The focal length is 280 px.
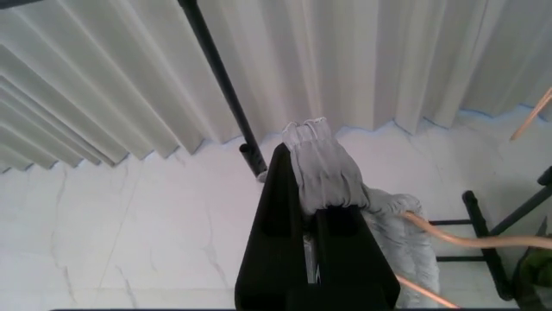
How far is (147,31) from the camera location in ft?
3.375

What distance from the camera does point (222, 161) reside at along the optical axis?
1563 millimetres

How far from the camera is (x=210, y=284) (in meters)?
1.217

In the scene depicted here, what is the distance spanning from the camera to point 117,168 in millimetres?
1709

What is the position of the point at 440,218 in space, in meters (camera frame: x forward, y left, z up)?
(1.145, -0.697, -0.254)

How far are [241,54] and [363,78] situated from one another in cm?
52.8

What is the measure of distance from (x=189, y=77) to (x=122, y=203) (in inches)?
32.86

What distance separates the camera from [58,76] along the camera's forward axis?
1.194m

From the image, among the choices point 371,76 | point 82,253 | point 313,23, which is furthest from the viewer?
point 82,253

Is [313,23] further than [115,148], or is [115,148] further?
[115,148]

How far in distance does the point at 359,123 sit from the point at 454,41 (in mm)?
537

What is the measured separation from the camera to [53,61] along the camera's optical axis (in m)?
1.133

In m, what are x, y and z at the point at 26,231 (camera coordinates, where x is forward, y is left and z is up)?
(1.606, 1.409, -0.430)

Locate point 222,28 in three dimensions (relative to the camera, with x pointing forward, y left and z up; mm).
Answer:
(1041, 183, 477)

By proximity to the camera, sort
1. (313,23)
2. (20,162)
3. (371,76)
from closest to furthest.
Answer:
(313,23) → (371,76) → (20,162)

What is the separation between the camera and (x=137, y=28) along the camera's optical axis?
104.7cm

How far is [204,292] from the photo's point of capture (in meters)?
1.205

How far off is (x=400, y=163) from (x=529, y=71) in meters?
0.605

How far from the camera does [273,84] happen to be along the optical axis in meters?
1.251

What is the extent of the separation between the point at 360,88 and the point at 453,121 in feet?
1.561

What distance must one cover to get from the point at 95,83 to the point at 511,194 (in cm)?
181.7

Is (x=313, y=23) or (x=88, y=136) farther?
(x=88, y=136)

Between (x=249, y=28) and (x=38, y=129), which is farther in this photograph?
(x=38, y=129)
